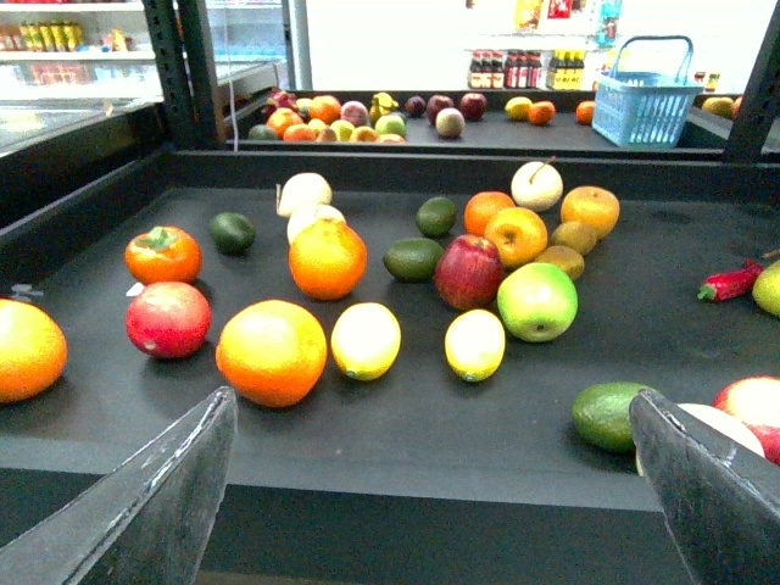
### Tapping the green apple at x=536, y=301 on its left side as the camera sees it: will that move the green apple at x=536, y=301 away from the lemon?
Yes.

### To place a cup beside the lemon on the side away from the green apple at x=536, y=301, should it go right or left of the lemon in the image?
Left.

